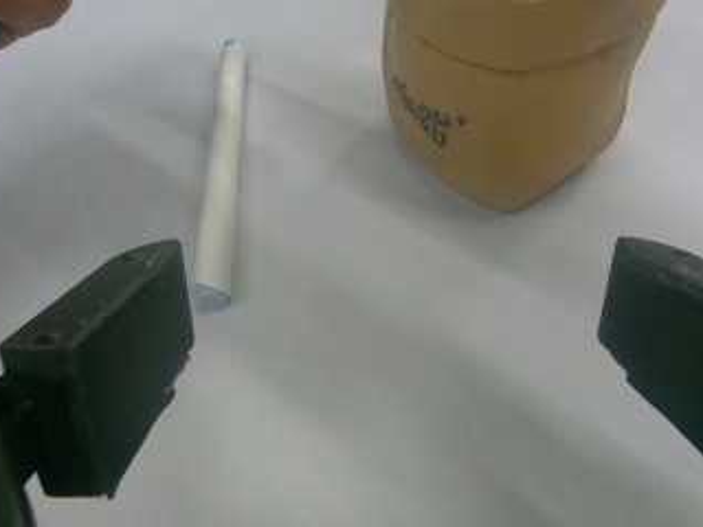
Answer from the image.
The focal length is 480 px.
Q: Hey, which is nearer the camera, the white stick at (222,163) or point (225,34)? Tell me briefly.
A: That's the white stick at (222,163).
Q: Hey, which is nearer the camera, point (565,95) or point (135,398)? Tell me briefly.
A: That's point (135,398).
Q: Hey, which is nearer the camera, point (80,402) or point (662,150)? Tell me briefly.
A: That's point (80,402).
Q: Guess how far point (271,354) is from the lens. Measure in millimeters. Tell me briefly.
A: It's about 152 millimeters away.
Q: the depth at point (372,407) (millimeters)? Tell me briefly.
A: Close to 137 millimeters.
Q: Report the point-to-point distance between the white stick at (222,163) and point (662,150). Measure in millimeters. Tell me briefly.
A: I get 165 millimeters.
